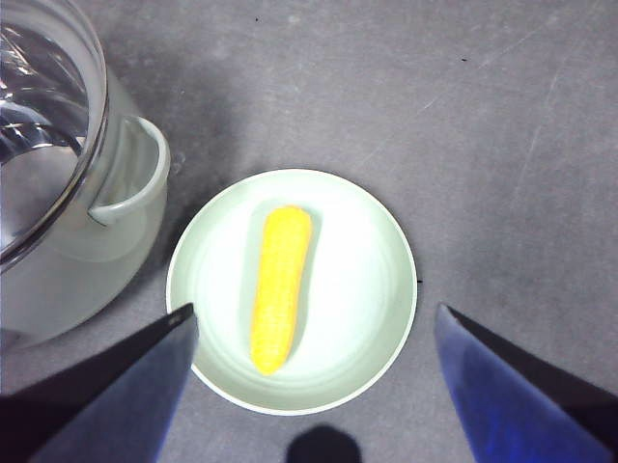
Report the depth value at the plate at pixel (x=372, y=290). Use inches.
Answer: 14.7 in
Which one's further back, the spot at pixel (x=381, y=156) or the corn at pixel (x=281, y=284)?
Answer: The spot at pixel (x=381, y=156)
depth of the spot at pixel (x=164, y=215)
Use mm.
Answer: 403 mm
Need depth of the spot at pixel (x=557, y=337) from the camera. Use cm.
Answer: 36.5 cm
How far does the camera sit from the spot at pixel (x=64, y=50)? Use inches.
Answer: 12.2 in
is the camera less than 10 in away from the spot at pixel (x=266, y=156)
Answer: No
